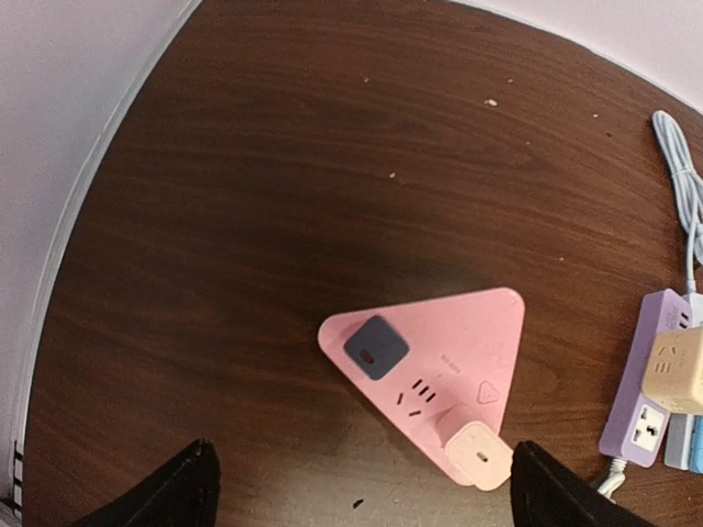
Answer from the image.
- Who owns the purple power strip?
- I can't tell who owns it from a photo.
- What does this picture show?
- A dark wooden surface holds a pink triangular socket board with a dark plug and a pale pink plug in it, while a purple power strip, another plug and a bundled pale cable sit at the right and two black gripper fingers show at the bottom.
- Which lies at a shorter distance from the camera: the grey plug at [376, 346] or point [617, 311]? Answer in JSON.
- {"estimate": "grey plug at [376, 346]"}
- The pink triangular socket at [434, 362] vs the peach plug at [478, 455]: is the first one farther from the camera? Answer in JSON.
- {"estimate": true}
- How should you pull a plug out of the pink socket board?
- Grip the plug firmly by its sides and pull it straight out while the board is held steady.
